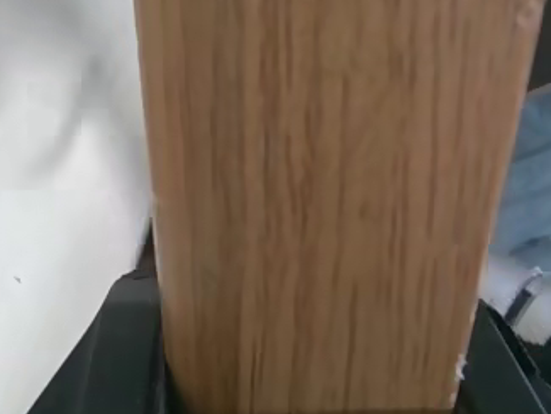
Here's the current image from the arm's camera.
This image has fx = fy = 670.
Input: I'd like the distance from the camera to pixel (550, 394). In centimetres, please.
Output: roughly 6.7cm
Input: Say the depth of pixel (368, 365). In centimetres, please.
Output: roughly 6.3cm
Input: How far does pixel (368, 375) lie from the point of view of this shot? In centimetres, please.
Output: roughly 6.4cm
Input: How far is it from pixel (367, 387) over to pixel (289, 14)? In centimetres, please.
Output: roughly 3.5cm
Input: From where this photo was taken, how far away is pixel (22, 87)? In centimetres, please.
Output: roughly 28.8cm
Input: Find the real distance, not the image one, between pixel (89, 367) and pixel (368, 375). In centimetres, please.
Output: roughly 2.7cm
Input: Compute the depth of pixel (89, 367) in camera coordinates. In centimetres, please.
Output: roughly 6.5cm
